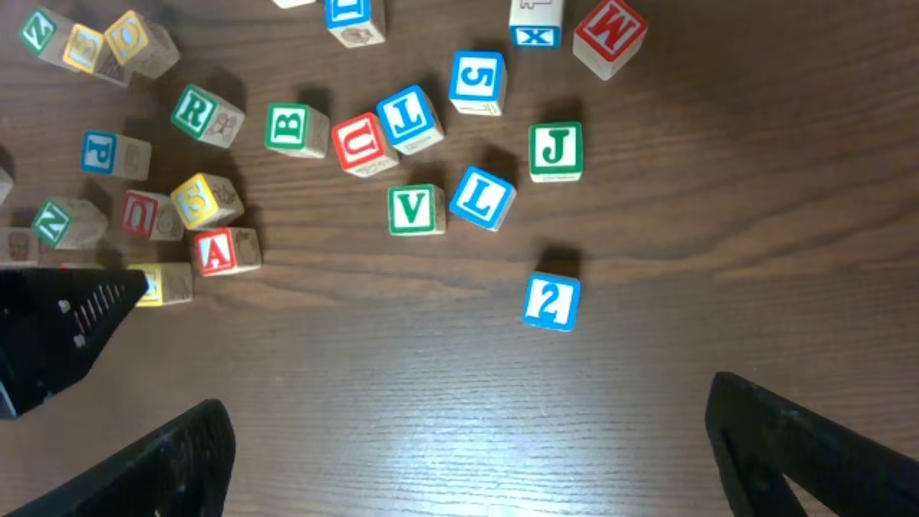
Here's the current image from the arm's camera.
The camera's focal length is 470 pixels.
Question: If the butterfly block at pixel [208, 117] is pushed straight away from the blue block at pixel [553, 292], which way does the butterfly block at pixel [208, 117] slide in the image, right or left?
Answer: left

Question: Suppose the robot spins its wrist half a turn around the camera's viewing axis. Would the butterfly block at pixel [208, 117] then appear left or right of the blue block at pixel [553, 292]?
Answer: right

